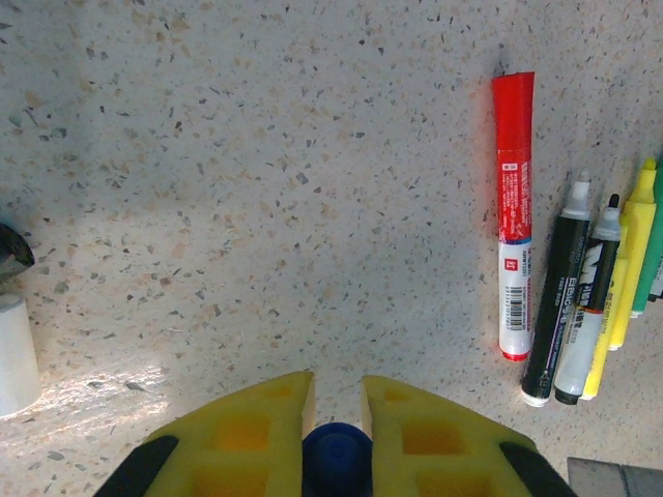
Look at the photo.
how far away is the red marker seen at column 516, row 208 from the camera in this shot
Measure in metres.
0.183

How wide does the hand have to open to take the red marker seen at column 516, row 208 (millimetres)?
15

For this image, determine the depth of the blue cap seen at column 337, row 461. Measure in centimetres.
7.5

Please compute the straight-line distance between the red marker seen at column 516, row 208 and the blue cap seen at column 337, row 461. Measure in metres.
0.148

